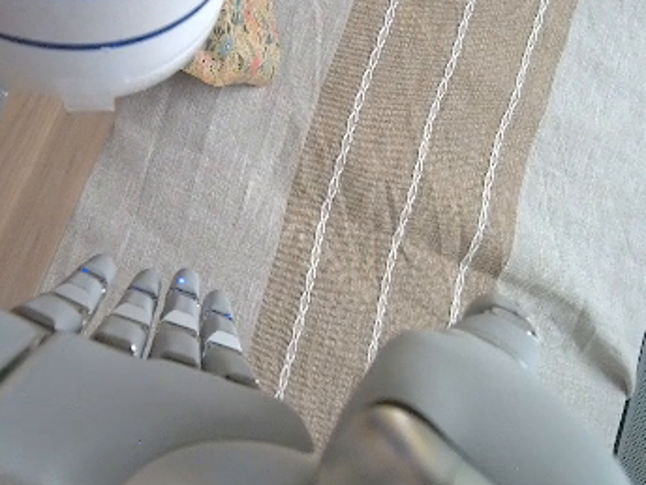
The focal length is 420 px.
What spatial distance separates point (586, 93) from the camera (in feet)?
2.41

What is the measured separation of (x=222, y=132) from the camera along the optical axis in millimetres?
527

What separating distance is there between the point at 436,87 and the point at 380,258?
242 millimetres

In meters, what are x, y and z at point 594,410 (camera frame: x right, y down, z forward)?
(0.387, 0.231, 0.701)

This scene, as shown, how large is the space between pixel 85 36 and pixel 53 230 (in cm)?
37.1

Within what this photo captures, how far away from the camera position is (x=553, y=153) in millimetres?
705

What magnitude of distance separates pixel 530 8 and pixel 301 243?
19.06 inches

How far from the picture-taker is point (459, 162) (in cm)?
64.7

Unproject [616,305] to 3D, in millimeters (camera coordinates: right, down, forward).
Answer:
(420, 88, 715)

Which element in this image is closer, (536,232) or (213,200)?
(213,200)

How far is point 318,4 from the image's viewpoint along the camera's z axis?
1.937 ft

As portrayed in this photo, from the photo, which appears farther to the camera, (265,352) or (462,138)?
(462,138)

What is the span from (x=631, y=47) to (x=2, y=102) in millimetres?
880

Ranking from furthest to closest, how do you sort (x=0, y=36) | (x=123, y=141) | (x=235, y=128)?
(x=235, y=128) > (x=123, y=141) > (x=0, y=36)

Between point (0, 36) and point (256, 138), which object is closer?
point (0, 36)

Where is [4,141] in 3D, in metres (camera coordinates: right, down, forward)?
(-0.200, -0.059, 0.231)

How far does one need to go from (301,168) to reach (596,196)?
46.1cm

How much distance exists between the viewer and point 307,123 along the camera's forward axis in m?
0.57

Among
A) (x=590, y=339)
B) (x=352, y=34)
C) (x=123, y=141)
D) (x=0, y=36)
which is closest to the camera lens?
(x=0, y=36)

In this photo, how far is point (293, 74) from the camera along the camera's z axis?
572mm

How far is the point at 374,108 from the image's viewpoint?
0.61 m

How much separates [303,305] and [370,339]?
103mm

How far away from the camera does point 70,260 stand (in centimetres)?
43.8
